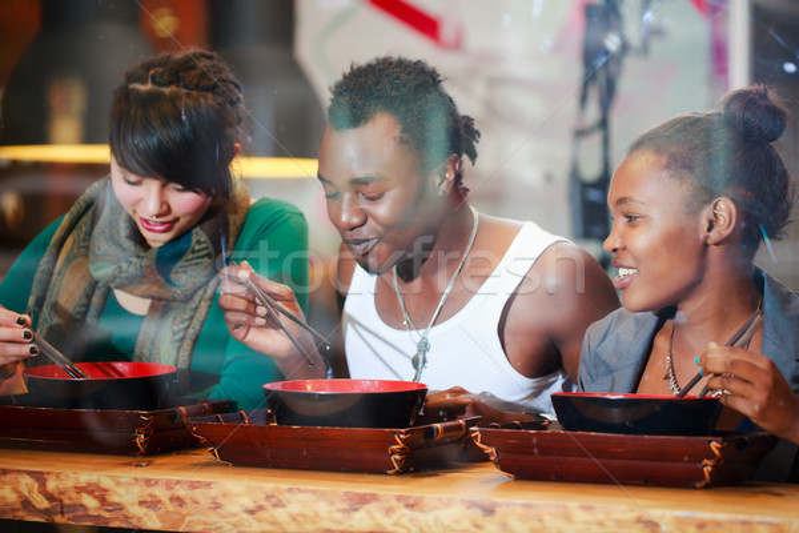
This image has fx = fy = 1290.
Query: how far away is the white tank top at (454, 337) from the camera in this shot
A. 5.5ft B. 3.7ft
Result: A
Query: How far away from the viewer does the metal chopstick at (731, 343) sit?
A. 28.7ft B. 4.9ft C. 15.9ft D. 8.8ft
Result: B
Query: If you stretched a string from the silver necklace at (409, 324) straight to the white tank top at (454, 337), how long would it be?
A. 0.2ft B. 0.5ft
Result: A
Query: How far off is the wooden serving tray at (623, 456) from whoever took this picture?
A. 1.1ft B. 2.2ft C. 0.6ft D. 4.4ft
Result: D
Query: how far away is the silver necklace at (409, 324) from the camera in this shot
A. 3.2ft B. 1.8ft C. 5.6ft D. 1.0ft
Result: C
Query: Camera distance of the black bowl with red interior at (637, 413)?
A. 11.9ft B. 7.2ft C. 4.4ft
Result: C
